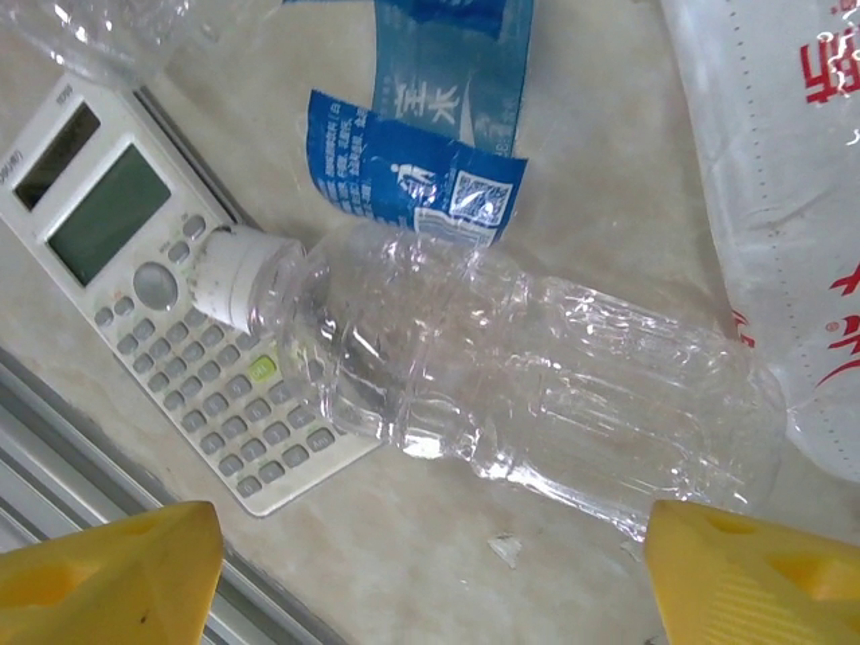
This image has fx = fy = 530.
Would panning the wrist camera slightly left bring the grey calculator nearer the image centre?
yes
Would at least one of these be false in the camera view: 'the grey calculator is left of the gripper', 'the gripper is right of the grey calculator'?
no
